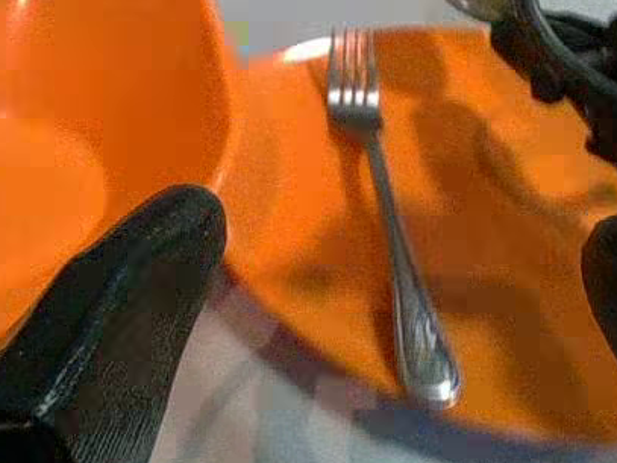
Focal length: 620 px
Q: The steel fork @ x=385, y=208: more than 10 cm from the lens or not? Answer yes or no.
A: Yes.
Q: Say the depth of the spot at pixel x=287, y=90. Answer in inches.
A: Approximately 10.8 in.
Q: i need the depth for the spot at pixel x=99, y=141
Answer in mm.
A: Approximately 240 mm.
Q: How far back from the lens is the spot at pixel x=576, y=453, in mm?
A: Approximately 187 mm.
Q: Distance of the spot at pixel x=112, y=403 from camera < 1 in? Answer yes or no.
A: No.
